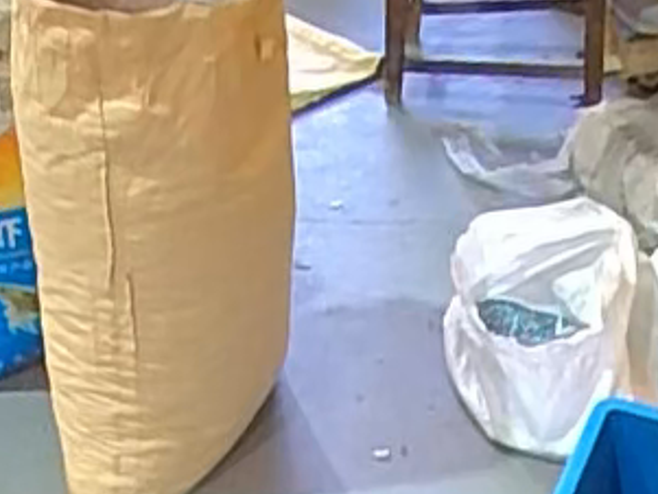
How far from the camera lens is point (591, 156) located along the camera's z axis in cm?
237.1

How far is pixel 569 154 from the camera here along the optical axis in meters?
2.49

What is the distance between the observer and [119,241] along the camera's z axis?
4.724ft

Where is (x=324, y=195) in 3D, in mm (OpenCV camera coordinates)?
(-9, -99, 2390)

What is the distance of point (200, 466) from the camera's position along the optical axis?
1641 millimetres

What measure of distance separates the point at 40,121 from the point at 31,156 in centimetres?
5.6

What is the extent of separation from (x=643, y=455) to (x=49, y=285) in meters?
0.77

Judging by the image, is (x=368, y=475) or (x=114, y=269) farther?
(x=368, y=475)

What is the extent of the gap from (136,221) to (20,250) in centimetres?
34.5

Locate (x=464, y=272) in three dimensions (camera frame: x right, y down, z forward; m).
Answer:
(0.217, 0.040, 1.984)

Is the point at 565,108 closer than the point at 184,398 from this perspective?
No

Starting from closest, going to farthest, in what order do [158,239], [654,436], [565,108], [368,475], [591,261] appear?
[654,436], [158,239], [368,475], [591,261], [565,108]

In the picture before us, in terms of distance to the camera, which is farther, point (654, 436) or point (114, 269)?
point (114, 269)

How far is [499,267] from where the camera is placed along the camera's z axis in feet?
6.46

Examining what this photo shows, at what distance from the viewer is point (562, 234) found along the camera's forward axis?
1.93 meters

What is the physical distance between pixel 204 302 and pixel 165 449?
0.23 m

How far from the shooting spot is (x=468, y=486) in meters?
1.73

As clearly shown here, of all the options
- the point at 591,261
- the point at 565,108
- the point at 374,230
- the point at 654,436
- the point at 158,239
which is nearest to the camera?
the point at 654,436

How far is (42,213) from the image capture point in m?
1.50

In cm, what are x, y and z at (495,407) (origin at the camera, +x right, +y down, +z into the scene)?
(24.1, 23.4, 180.1)

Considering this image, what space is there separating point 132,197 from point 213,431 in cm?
37.4

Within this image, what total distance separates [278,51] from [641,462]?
0.60m

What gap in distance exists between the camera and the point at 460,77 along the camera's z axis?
9.383 feet
